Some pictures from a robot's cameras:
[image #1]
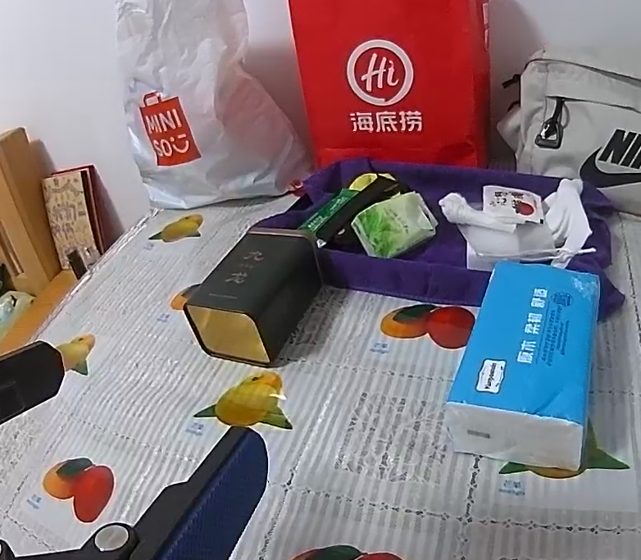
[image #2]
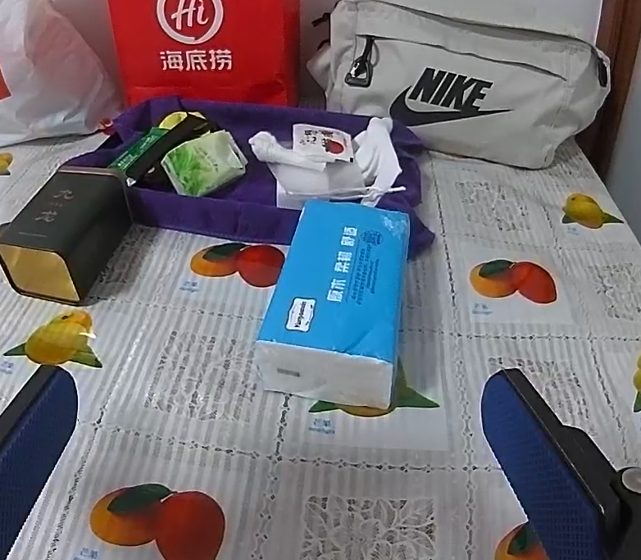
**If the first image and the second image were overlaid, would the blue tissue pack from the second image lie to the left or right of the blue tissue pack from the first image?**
Left.

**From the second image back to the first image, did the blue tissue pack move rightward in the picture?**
Yes.

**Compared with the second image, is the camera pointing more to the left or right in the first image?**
Left.

